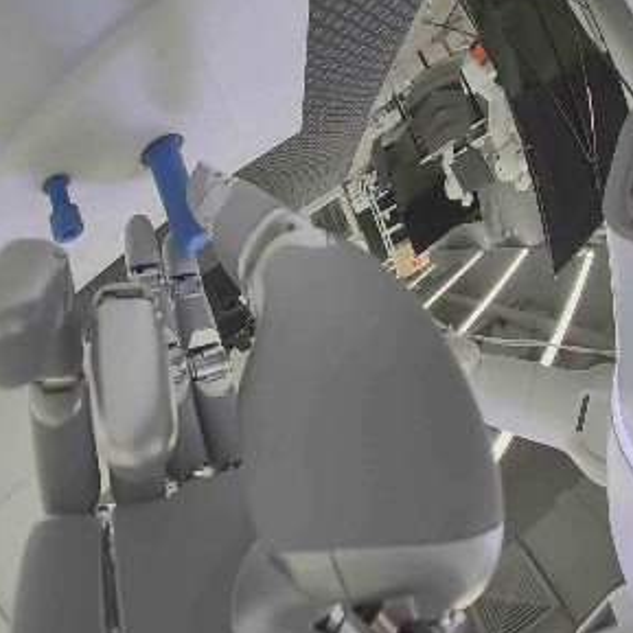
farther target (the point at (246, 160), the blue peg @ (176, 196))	The point at (246, 160)
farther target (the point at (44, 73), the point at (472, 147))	The point at (472, 147)
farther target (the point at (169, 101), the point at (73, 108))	The point at (169, 101)
